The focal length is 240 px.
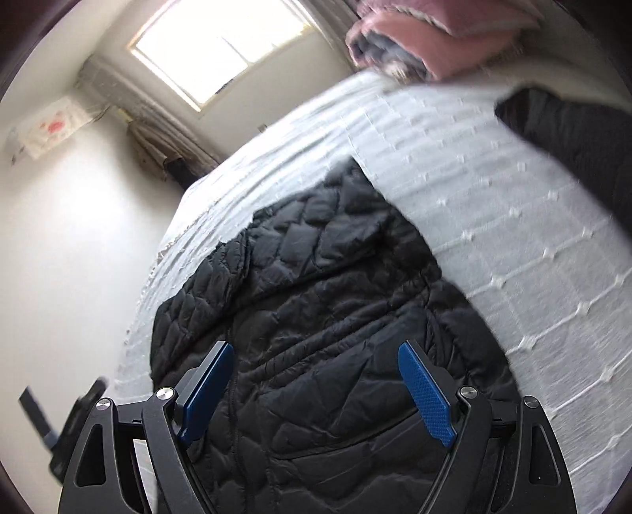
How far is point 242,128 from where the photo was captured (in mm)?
2001

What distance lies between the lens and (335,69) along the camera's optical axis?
1600 millimetres

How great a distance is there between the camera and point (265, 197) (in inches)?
24.63

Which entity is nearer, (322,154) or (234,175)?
(322,154)

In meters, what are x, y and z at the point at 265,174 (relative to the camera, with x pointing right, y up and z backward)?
(-0.169, 0.322, -0.723)

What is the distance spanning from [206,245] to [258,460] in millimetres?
608

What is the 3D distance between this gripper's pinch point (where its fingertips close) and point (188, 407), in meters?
0.079

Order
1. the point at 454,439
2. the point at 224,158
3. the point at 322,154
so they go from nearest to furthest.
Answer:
the point at 454,439, the point at 322,154, the point at 224,158

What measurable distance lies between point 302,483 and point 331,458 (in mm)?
46

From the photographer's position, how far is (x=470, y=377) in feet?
0.519

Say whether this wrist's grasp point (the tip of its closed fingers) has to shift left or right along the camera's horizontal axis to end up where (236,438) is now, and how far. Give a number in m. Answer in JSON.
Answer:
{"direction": "left", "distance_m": 0.106}

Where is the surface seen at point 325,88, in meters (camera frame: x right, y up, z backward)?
(0.069, 1.714, -1.753)

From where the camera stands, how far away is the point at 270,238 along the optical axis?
1.338 feet

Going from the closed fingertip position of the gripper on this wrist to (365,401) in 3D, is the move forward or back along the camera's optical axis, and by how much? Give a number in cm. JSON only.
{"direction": "forward", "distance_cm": 5.4}

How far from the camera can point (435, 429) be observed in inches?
2.63

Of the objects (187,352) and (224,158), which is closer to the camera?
(187,352)

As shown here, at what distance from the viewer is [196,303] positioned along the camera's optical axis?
0.436 metres

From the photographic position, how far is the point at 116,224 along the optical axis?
140.9cm

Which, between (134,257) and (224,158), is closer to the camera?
(134,257)

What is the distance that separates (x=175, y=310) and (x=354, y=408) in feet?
1.492

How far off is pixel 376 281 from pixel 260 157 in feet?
2.836

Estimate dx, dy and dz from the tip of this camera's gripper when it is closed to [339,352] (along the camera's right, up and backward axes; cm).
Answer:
(2.0, -4.1, -10.8)

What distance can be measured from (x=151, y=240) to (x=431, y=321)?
7.040ft

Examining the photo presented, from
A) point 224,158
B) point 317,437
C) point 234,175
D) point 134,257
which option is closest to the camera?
point 317,437

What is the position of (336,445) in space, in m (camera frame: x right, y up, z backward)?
(0.016, -0.150, -0.178)

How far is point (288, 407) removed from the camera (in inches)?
8.80

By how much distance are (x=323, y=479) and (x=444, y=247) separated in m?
0.277
